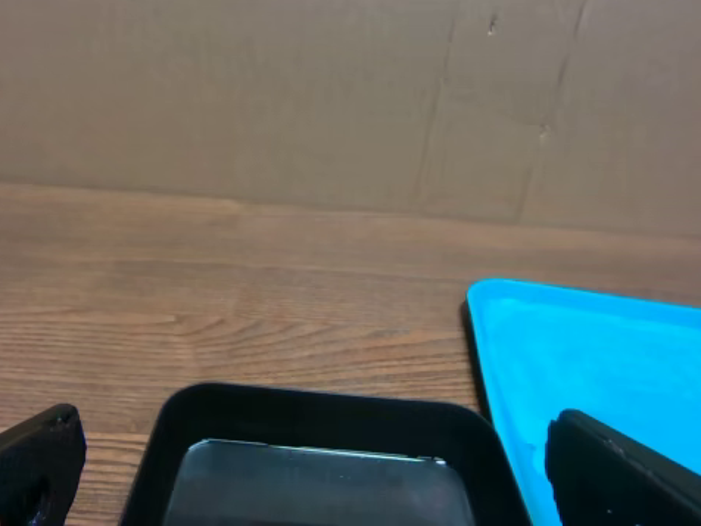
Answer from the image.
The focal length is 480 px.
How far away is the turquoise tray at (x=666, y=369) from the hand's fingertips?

The turquoise tray is 0.421 metres away.

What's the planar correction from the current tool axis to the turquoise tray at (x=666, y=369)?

The gripper should go 0.291 metres to the right and 0.181 metres down.

